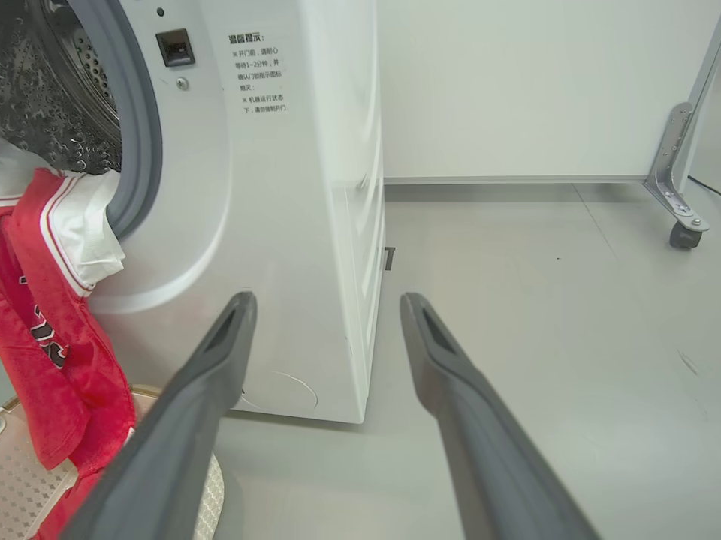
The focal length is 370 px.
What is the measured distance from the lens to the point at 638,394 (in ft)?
1.662

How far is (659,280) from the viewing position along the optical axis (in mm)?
683

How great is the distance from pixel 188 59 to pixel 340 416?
36.4cm

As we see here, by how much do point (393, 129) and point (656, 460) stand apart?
0.746 metres

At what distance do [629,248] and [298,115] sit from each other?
76.8 centimetres

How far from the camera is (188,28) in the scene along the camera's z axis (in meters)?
0.230

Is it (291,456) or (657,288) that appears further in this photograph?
(657,288)

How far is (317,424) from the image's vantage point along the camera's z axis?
511 mm

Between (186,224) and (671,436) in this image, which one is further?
(671,436)

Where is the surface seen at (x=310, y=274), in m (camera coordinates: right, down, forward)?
(-0.044, 0.004, 0.306)

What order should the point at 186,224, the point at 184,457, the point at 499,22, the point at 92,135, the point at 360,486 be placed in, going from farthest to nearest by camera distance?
1. the point at 499,22
2. the point at 92,135
3. the point at 360,486
4. the point at 186,224
5. the point at 184,457

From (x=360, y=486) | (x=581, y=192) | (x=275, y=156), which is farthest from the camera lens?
(x=581, y=192)

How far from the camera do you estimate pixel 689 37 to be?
737mm

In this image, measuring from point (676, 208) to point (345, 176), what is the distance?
0.739m

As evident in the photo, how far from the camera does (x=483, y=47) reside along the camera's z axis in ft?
2.539

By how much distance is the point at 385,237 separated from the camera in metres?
0.926

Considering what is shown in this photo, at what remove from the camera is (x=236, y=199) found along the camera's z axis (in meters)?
0.273

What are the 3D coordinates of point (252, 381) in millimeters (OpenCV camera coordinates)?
(-122, 124, 385)

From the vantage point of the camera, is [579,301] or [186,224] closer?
[186,224]

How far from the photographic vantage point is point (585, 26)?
2.433 feet

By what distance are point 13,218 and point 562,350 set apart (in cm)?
72.3

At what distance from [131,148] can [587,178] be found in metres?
0.934

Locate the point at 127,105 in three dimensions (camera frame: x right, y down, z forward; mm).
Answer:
(-171, -122, 254)
